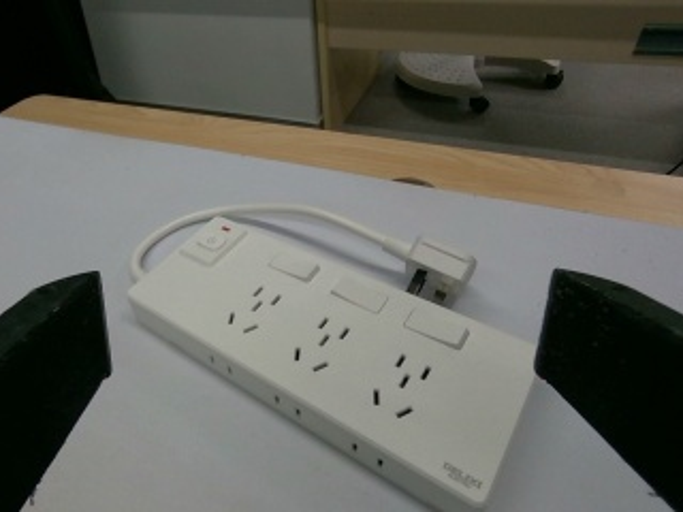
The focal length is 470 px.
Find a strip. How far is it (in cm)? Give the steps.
Location: (331, 361)
Endpoints: (140, 277), (512, 439)
Span in pixels = √((512 − 140)² + (439 − 277)²) = 406 px
True span ≈ 21.4 cm
Depth = focal length × true span / span in pixels = 470 × 21.4 / 406 = 24.8 cm
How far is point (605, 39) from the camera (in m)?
1.164
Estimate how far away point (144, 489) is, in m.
0.215
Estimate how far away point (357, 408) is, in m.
0.208
